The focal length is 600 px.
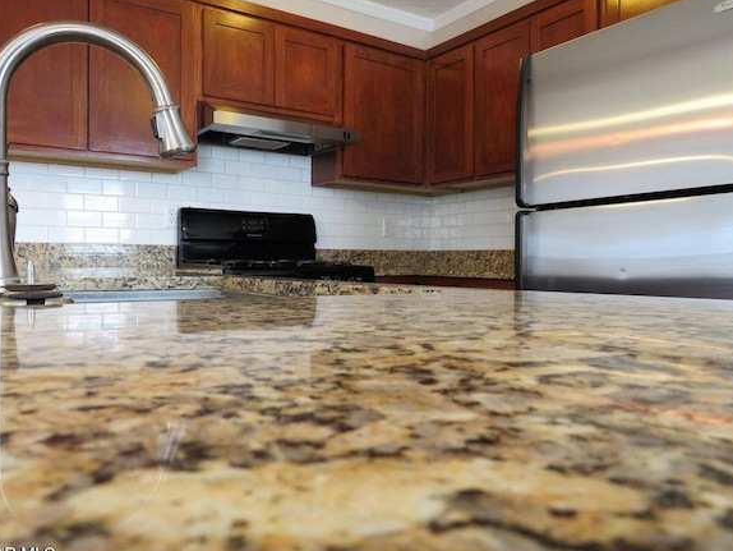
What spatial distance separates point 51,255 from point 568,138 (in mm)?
2383

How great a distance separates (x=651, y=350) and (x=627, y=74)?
85.5 inches

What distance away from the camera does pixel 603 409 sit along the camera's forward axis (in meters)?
0.24

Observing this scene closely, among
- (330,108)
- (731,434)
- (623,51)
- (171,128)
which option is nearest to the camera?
(731,434)

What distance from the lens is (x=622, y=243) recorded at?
2.26 metres

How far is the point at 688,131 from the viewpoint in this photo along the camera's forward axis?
207cm

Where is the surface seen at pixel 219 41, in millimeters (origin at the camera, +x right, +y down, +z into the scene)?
(-719, -1139, 2931)

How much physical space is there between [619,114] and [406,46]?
1658 millimetres

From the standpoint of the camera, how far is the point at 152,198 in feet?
10.1

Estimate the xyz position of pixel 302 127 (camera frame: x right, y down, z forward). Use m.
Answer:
(-0.32, -0.73, 2.97)

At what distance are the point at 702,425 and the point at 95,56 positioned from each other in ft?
9.61

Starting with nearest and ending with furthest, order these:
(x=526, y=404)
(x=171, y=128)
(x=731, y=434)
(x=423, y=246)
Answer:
(x=731, y=434) < (x=526, y=404) < (x=171, y=128) < (x=423, y=246)

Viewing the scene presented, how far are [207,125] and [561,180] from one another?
161cm

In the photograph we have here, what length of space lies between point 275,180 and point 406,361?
3.23 metres

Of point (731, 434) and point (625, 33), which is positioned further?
point (625, 33)

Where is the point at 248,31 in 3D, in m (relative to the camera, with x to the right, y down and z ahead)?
(-0.59, -1.22, 3.02)

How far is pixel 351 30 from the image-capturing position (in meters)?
3.43

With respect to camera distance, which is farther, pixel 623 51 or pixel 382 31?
pixel 382 31

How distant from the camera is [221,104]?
116 inches

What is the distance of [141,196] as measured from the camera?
3.05 meters

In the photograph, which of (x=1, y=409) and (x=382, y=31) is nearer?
(x=1, y=409)

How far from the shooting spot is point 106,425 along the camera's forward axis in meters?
0.21

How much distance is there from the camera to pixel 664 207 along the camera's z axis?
2121 millimetres
